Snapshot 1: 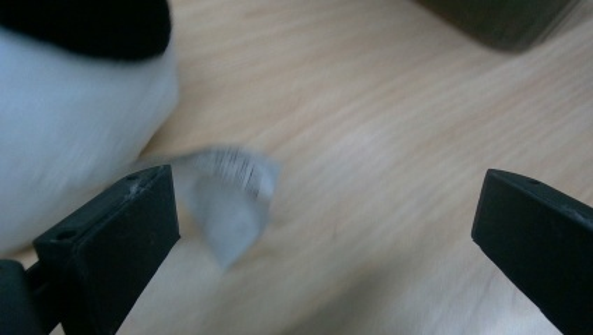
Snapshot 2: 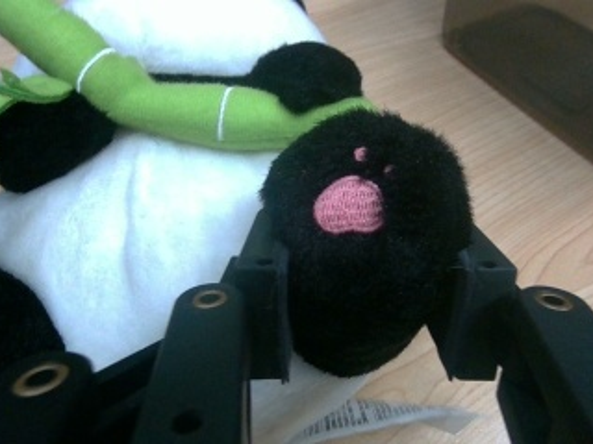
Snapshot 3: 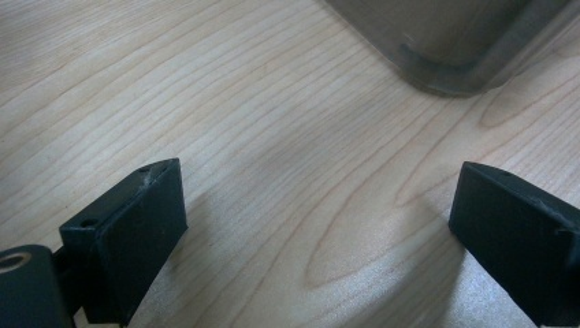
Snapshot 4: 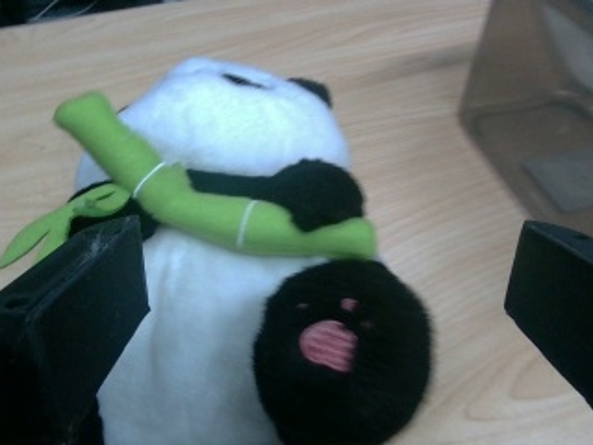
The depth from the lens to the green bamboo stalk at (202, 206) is 140mm.
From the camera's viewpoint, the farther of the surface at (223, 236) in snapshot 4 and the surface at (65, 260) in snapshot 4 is the surface at (223, 236) in snapshot 4.
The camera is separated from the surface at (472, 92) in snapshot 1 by 178mm.
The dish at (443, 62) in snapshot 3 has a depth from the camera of 107mm.
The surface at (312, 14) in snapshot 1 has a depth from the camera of 215mm.
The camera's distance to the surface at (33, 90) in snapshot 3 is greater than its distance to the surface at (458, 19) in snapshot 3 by 27mm.
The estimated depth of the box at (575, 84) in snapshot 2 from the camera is 208mm.
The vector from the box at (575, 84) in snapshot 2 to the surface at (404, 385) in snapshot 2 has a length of 184mm.
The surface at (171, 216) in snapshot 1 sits 88mm from the camera.
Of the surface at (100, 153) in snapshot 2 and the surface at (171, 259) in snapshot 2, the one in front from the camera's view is the surface at (171, 259) in snapshot 2.
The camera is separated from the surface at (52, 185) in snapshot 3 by 103mm.
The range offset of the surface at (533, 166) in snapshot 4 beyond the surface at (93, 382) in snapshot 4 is 195mm.
